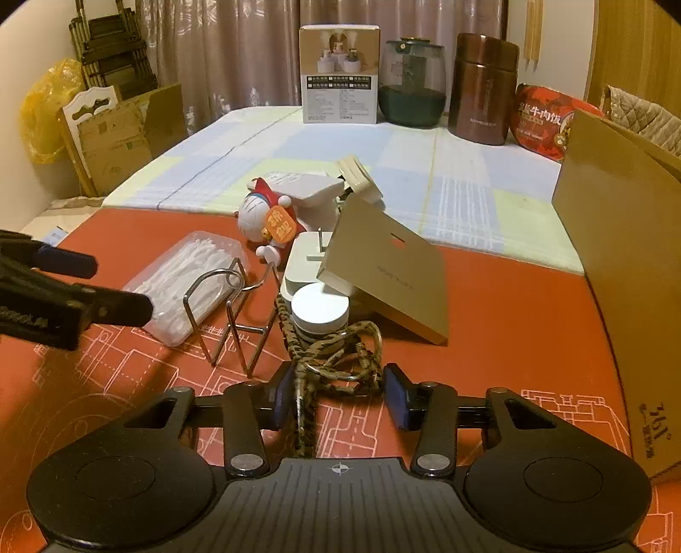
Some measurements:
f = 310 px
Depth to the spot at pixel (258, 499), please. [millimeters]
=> approx. 47 mm
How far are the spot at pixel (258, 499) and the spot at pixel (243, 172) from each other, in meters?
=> approx. 0.389 m
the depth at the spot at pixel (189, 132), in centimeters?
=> approx. 151.1 cm
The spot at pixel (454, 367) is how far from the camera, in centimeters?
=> approx. 17.6 cm
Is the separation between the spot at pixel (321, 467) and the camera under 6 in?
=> yes
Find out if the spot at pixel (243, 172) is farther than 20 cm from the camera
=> yes
